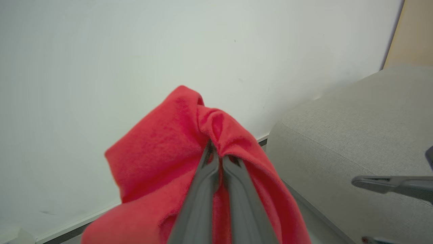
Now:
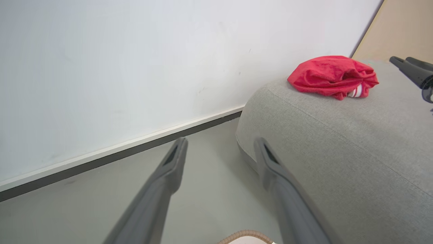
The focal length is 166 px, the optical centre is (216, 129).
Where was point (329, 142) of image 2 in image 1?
[331, 161]
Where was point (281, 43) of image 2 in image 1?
[295, 75]
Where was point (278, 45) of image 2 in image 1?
[293, 77]
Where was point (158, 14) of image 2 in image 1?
[197, 87]
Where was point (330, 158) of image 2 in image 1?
[334, 173]
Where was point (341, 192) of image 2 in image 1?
[348, 200]
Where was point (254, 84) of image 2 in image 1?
[278, 112]
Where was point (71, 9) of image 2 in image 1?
[149, 100]
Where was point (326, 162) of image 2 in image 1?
[331, 176]
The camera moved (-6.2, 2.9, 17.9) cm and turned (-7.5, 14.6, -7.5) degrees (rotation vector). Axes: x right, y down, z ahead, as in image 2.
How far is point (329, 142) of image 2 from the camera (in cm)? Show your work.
Match in image 1: (331, 161)
Lens distortion: small
Corrected for the turn = (331, 161) rotated by (7.5, -14.6, 7.5) degrees = (272, 146)
Disparity in x = 272 - 329 = -57 px
Pixels from centre = 272 - 216 = 56 px
Depth = (focal length * move right - pixels from centre * move ahead) / disparity = (166 * (-6.2) - 56 * 17.9) / (-57) = (-1029.2 - 1002.4) / (-57) = -2031.6 / (-57) = 35.6 cm
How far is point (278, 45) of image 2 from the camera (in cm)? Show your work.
Match in image 1: (293, 77)
Lens distortion: small
Corrected for the turn = (293, 77) rotated by (7.5, -14.6, 7.5) degrees = (255, 65)
Disparity in x = 255 - 278 = -23 px
Pixels from centre = 255 - 216 = 39 px
Depth = (focal length * move right - pixels from centre * move ahead) / disparity = (166 * (-6.2) - 39 * 17.9) / (-23) = (-1029.2 - 698.1) / (-23) = -1727.3 / (-23) = 75.1 cm
